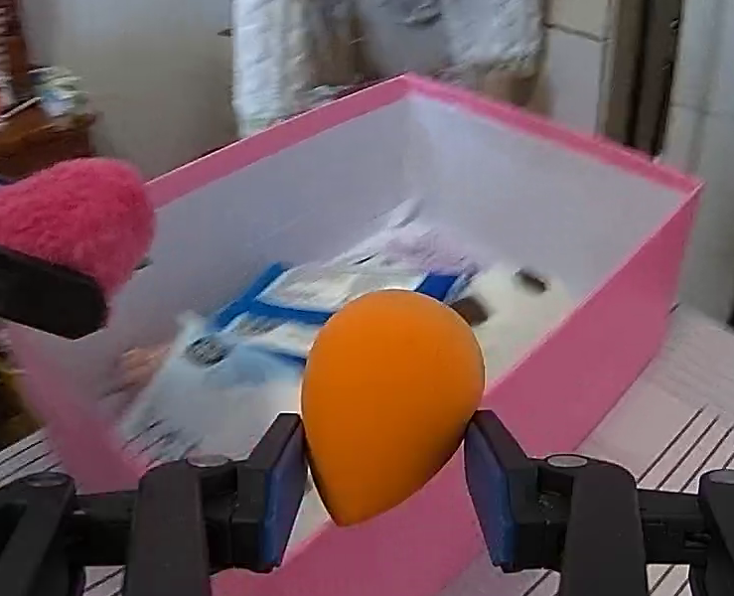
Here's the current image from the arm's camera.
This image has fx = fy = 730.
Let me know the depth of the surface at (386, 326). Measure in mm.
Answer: 137 mm
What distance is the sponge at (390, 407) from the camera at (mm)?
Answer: 132 mm
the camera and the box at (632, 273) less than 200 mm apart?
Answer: No
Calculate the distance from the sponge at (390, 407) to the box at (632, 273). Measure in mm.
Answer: 206 mm
